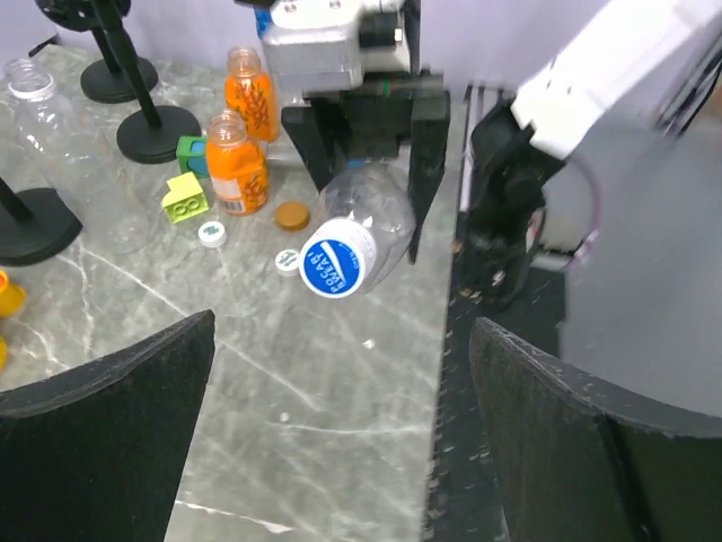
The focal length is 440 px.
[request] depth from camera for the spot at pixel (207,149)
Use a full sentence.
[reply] Relative to the camera, the spot at pixel (207,149) sits at a depth of 46.9 centimeters.
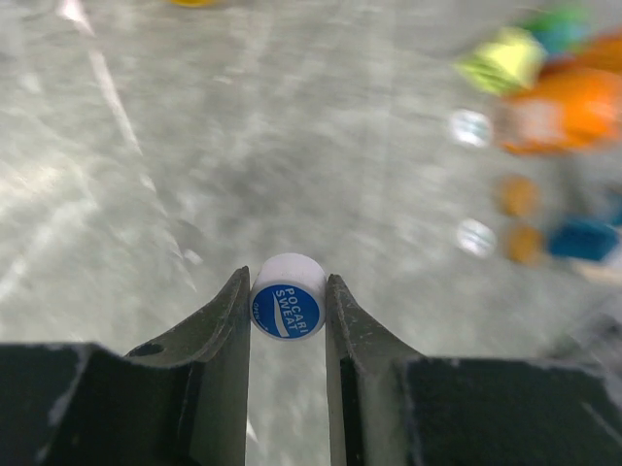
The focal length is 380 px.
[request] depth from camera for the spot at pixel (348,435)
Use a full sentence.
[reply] Relative to the camera, the spot at pixel (348,435) sits at a depth of 6.4 centimeters.
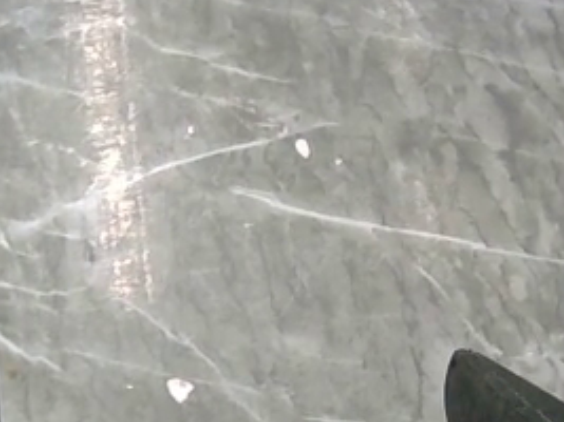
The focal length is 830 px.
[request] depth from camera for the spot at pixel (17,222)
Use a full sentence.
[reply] Relative to the camera, the spot at pixel (17,222) sits at a depth of 33.4 centimeters.
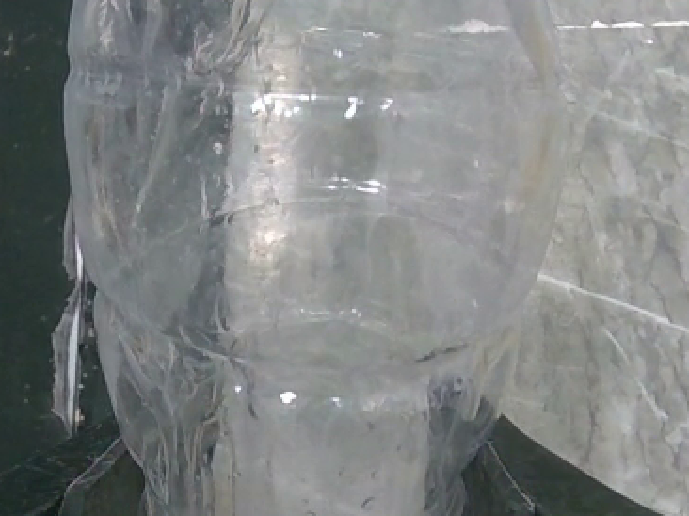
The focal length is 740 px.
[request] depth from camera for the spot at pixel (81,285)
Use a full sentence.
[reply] Relative to the camera, the spot at pixel (81,285) sits at a depth of 34.0 centimeters.
